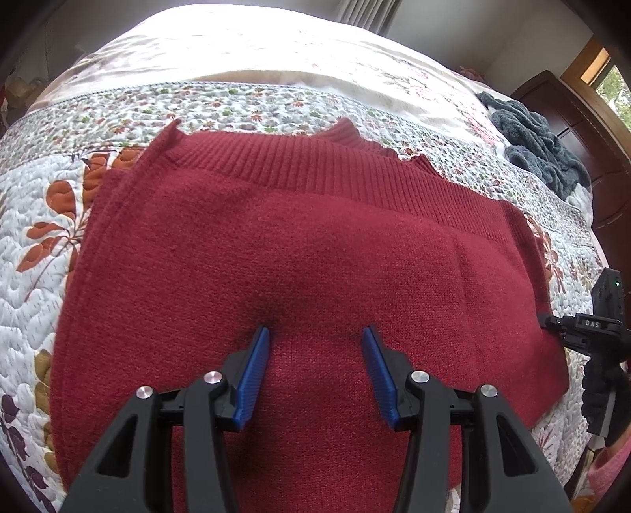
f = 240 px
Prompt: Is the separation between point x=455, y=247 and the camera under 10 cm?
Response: No

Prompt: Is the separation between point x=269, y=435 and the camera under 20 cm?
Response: Yes

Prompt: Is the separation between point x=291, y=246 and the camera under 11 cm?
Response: No

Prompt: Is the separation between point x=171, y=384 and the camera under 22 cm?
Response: Yes

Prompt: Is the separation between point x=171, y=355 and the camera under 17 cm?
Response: Yes

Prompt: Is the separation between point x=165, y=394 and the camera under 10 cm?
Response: Yes

